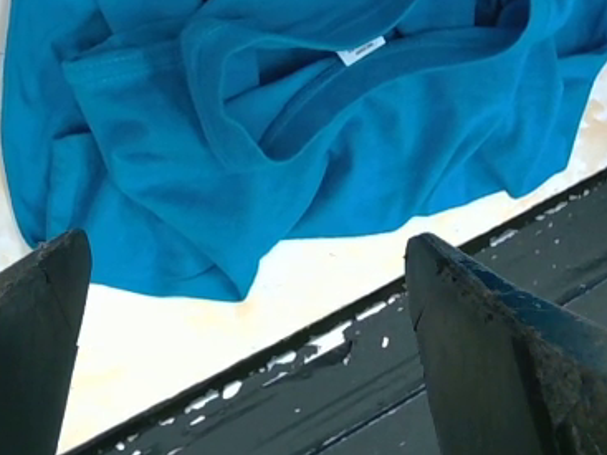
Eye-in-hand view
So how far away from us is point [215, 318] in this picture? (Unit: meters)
0.347 m.
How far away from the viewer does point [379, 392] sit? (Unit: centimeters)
39.5 cm.
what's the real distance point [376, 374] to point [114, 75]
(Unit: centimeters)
23.2 cm.
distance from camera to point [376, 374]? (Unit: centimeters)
39.2 cm.
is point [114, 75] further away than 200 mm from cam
Yes.
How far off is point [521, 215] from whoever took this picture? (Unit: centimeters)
41.9 cm.
